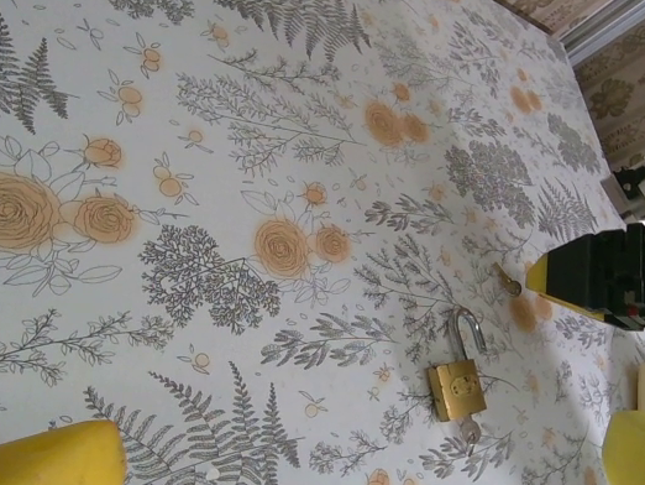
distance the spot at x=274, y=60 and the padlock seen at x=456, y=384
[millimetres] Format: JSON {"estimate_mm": 279}
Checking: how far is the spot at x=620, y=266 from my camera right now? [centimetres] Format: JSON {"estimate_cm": 33.4}
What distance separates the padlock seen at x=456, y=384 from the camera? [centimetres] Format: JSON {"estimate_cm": 33.8}
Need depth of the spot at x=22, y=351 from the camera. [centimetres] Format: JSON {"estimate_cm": 21.9}
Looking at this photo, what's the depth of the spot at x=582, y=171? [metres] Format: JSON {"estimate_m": 0.649}
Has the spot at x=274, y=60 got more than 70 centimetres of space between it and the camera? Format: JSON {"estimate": false}
